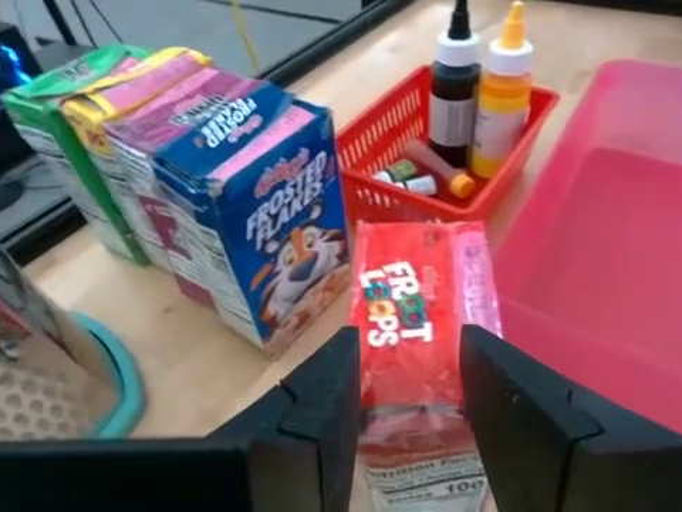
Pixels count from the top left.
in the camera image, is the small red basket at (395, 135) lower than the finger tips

no

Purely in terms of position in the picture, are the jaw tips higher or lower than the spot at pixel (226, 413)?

higher

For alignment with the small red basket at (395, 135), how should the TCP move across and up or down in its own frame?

right 1.3 cm, up 2.4 cm

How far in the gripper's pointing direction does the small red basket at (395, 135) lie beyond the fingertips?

27.4 cm

